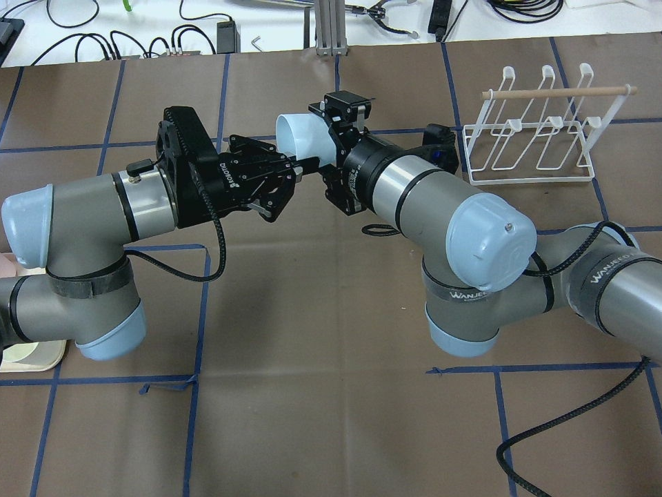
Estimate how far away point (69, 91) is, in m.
1.08
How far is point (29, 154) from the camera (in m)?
1.00
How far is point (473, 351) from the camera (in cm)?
50.9
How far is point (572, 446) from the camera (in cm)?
72.5
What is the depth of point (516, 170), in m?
0.92
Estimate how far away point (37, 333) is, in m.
0.51
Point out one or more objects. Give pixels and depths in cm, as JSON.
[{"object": "aluminium frame post", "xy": [331, 41], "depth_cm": 103.7}, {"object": "black power adapter", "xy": [228, 43], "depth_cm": 118.9}]
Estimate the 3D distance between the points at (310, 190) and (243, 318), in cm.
27.9
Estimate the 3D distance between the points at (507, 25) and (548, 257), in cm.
91.5
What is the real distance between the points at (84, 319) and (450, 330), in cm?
38.0
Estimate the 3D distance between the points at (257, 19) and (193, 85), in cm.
31.6
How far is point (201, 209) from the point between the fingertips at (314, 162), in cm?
16.1
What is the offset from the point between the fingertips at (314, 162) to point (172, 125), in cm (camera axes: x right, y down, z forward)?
-13.4, -1.1, -13.6
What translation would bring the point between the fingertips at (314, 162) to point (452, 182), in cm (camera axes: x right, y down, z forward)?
13.1, 4.7, -16.2
